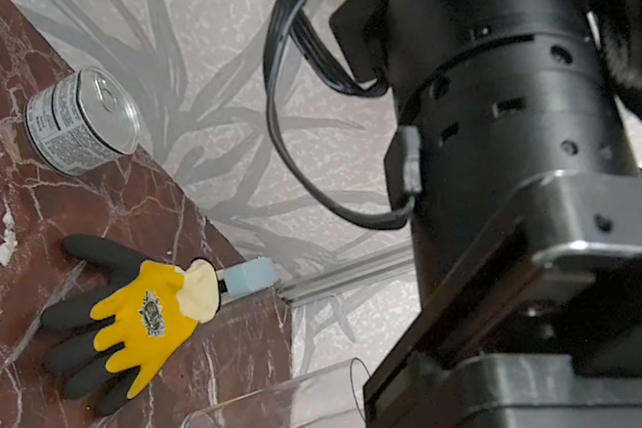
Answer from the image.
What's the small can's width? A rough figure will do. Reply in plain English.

Somewhere near 4 inches.

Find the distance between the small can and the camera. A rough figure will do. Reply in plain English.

That's 20 inches.

